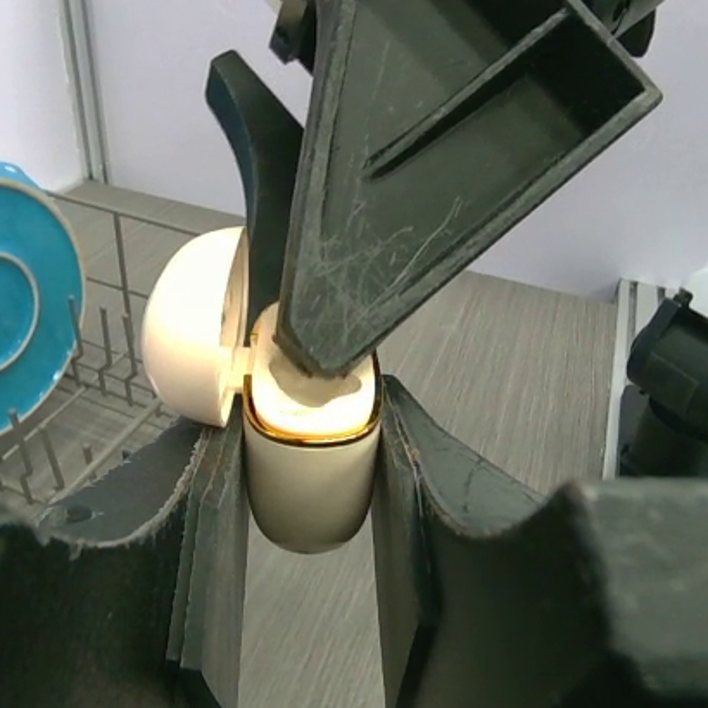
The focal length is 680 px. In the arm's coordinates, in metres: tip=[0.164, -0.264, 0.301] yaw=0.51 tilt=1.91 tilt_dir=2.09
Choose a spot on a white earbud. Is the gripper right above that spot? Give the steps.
White earbud: at (311, 429)
Going straight down, the gripper lands at: (311, 387)
Offset right in the picture ~ 0.000 m
Offset up in the picture ~ -0.041 m
Picture right, in the arm's axes = (cos(yaw), sin(yaw)) = (cos(0.51), sin(0.51)) = (0.873, 0.488)
Picture up, in the arm's axes = (-sin(yaw), cos(yaw)) = (-0.488, 0.873)
Move = offset right * picture right + offset up * picture up = 0.000 * (0.873, 0.488) + (-0.041) * (-0.488, 0.873) = (0.020, -0.036) m
Target = tip + move = (0.164, -0.264) + (0.020, -0.036) = (0.184, -0.300) m
Length of the move = sqrt(0.020**2 + (-0.036)**2) = 0.041 m
Lined up (within 0.02 m)? 0.041 >= 0.02, so no
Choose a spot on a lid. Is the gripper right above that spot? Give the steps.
Lid: at (195, 316)
Going straight down, the gripper lands at: (311, 387)
Offset right in the picture ~ -0.017 m
Offset up in the picture ~ -0.036 m, ignoring height (the point only appears above the landing spot because of the viewpoint)
Picture right, in the arm's axes = (cos(yaw), sin(yaw)) = (cos(0.51), sin(0.51)) = (0.873, 0.488)
Picture up, in the arm's axes = (-sin(yaw), cos(yaw)) = (-0.488, 0.873)
Move = offset right * picture right + offset up * picture up = -0.017 * (0.873, 0.488) + (-0.036) * (-0.488, 0.873) = (0.003, -0.040) m
Target = tip + move = (0.164, -0.264) + (0.003, -0.040) = (0.167, -0.304) m
Length of the move = sqrt(0.003**2 + (-0.040)**2) = 0.040 m
Lined up (within 0.02 m)? 0.040 >= 0.02, so no
